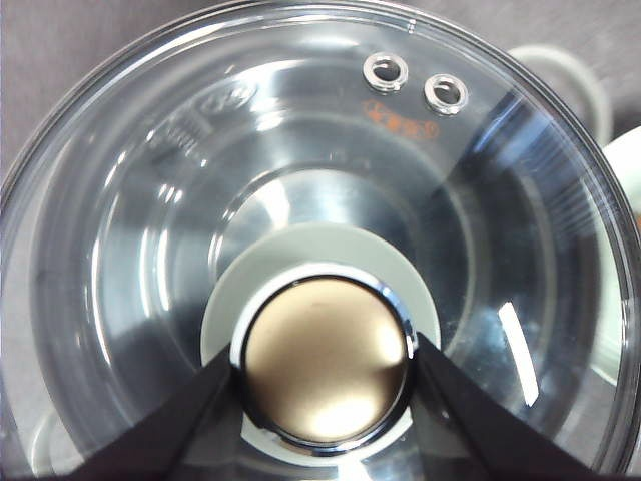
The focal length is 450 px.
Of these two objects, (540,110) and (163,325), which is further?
(163,325)

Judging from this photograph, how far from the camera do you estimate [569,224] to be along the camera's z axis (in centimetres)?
19.9

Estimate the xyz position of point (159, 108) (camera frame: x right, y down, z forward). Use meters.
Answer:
(-0.074, -0.056, 0.195)

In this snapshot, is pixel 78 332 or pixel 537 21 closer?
pixel 78 332

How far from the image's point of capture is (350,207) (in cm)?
28.7

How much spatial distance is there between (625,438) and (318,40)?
0.624 ft

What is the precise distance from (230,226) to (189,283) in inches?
1.64

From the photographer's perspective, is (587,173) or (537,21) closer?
(587,173)

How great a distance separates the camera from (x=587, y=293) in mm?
196

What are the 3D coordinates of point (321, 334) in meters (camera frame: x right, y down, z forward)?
(-0.003, 0.022, 0.107)

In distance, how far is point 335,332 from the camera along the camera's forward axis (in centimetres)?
10.8

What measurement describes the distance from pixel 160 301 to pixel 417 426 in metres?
0.194

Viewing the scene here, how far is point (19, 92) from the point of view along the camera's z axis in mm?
316

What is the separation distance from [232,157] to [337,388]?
0.602 ft

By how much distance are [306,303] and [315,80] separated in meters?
0.139

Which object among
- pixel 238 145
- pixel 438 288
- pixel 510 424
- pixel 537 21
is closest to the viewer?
pixel 510 424

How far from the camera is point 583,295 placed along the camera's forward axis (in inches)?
7.78

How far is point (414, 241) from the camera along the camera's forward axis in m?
0.288

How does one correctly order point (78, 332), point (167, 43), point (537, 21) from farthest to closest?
1. point (537, 21)
2. point (78, 332)
3. point (167, 43)

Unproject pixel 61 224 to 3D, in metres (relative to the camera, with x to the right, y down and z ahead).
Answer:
(-0.110, -0.006, 0.185)

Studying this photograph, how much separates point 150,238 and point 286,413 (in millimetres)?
171

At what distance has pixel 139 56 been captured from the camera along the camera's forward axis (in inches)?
6.45

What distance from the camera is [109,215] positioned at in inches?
8.22
